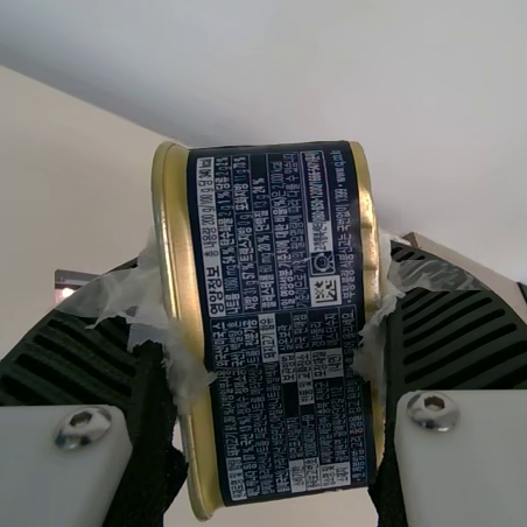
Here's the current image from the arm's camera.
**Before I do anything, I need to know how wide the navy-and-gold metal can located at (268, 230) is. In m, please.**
Something like 0.043 m.

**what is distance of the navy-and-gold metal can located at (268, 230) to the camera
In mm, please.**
99 mm, roughly.

